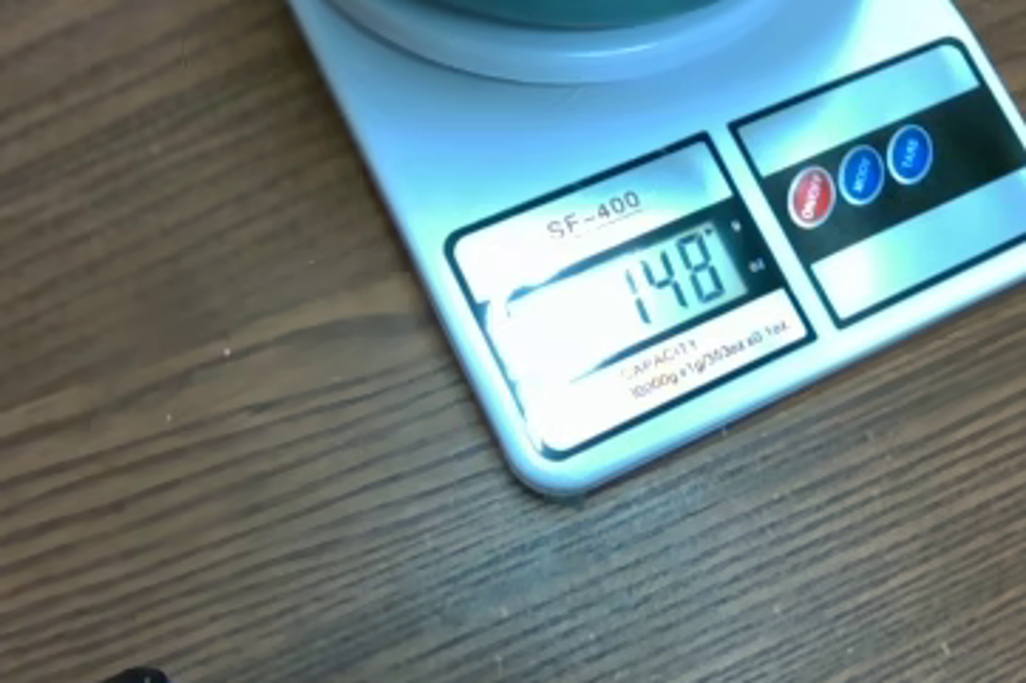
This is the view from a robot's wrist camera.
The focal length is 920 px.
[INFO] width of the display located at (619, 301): 2.1 centimetres.
